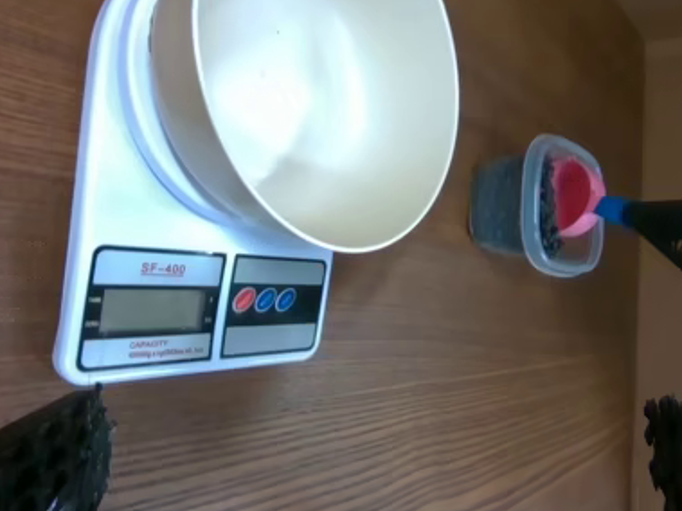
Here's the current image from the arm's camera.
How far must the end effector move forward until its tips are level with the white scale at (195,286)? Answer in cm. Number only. 17.4
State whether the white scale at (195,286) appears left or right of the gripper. left
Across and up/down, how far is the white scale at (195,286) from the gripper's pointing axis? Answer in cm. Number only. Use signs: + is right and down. -9.8, 8.5
